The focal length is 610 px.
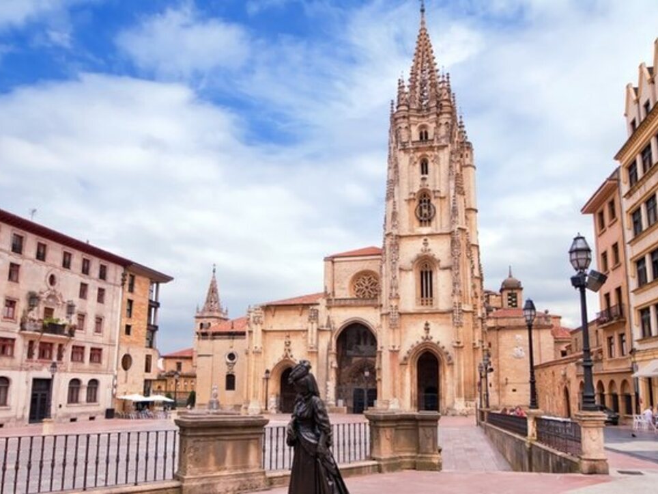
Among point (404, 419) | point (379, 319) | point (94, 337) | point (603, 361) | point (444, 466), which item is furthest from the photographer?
point (379, 319)

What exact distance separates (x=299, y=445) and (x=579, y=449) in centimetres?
778

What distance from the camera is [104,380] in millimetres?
45699

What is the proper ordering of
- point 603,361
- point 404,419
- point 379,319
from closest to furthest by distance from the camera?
point 404,419 → point 603,361 → point 379,319

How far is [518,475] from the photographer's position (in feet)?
37.6

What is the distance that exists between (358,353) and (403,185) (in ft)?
53.2

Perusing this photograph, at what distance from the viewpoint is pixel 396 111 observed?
197 ft

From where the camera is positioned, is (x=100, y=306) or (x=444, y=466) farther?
(x=100, y=306)

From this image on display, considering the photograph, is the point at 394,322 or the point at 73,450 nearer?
the point at 73,450

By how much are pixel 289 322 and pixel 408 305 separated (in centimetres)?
1144

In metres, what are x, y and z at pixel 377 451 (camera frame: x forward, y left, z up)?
(11.88, -0.96, -3.99)

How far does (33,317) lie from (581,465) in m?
36.1

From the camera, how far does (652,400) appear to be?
28881 millimetres

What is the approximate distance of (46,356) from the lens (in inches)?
1576

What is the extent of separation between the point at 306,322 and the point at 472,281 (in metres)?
15.9

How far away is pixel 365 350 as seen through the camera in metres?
56.7

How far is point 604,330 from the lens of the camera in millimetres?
36161

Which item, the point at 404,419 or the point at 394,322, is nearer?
the point at 404,419

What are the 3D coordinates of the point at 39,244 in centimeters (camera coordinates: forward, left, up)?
(4030, 1900, 18)

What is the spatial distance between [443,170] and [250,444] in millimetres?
48770

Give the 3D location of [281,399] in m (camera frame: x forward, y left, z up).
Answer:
(56.74, 4.40, -14.16)

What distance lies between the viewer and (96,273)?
150 feet

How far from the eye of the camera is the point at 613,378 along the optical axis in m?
34.4
